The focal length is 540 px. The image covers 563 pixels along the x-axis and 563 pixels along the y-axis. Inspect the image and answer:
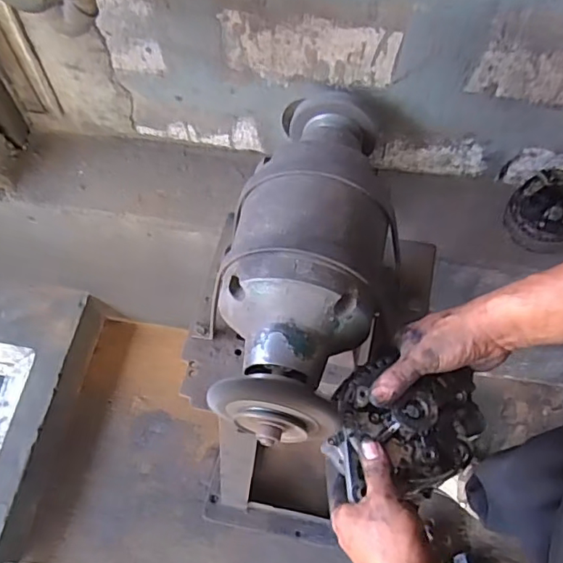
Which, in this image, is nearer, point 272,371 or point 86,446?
point 272,371

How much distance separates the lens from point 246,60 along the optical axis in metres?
1.025

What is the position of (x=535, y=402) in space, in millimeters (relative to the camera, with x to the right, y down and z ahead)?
(659, 320, 1408)

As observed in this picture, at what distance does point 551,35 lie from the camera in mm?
889

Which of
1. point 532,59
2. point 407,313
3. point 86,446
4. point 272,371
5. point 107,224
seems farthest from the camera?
point 86,446

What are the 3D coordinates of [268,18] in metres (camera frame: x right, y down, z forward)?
(-0.023, -0.419, 0.951)

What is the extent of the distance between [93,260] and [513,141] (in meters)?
0.944

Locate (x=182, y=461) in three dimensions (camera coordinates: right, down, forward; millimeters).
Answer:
(-261, 474, 1371)

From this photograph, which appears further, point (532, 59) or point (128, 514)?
point (128, 514)

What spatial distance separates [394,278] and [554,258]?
49.1 cm

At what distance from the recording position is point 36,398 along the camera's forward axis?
4.401 feet

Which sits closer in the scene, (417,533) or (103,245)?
(417,533)

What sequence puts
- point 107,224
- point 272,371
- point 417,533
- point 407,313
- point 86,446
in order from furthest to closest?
point 86,446
point 107,224
point 407,313
point 272,371
point 417,533

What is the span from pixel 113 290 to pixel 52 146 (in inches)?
15.25

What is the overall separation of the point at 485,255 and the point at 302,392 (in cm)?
71.2

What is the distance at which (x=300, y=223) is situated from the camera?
0.528 metres

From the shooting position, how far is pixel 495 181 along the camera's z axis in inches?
44.27

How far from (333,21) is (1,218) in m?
0.814

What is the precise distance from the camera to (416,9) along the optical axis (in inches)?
35.26

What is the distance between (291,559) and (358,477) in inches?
35.20

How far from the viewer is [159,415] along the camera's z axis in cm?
143.9

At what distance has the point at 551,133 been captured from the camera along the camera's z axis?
40.55 inches

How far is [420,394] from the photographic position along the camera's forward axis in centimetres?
50.5
